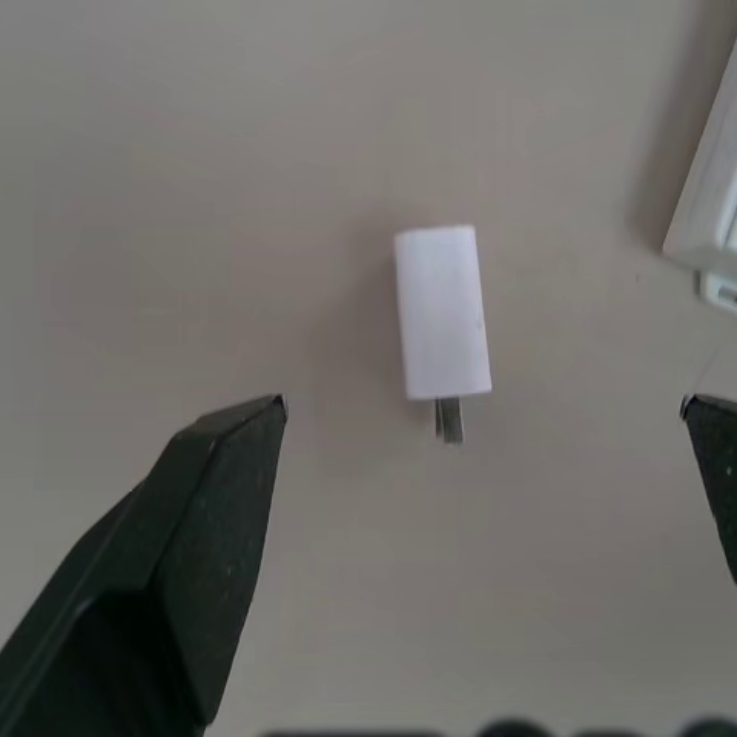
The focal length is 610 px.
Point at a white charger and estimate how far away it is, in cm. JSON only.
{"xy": [438, 277], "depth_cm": 16.2}
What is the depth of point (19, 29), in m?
0.193
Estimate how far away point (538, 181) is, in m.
0.198
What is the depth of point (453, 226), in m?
0.195
